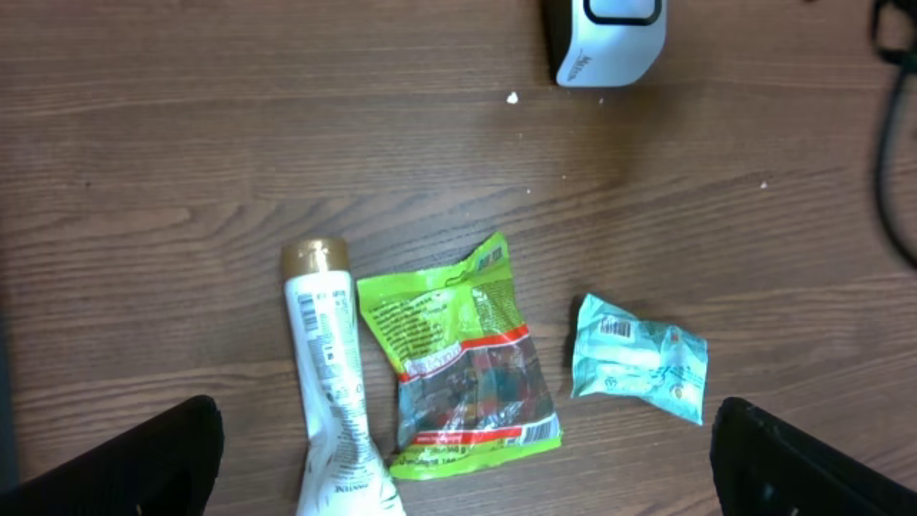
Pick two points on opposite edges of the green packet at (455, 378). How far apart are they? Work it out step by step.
True size ≈ 15.5 cm
Endpoints: (424, 271), (481, 468)
Size in pixels = sqrt((481 - 424)^2 + (468 - 271)^2) = 205 px
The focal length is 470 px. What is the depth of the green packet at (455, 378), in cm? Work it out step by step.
Depth = focal length * true size / size in pixels = 470 * 15.5 / 205 = 35.5 cm
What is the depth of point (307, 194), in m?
0.38
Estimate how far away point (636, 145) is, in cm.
44.6
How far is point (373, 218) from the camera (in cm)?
38.4
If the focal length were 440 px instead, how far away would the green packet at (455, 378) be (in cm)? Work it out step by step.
Depth = focal length * true size / size in pixels = 440 * 15.5 / 205 = 33.3 cm
